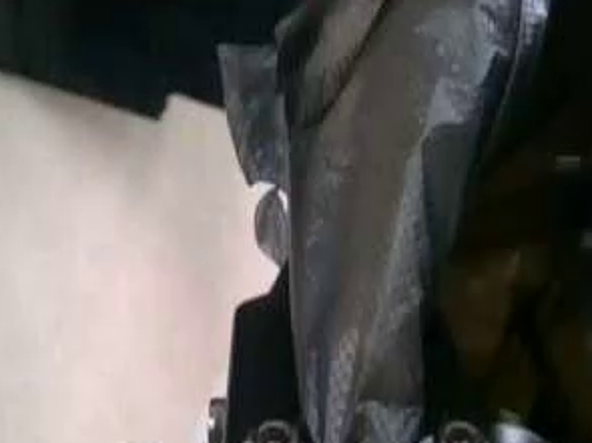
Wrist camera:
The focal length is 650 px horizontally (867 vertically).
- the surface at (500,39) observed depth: 97 mm
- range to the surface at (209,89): 354 mm
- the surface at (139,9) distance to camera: 344 mm
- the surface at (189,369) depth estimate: 484 mm
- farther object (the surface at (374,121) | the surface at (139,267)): the surface at (139,267)
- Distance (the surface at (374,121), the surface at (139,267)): 357 mm
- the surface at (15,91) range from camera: 364 mm
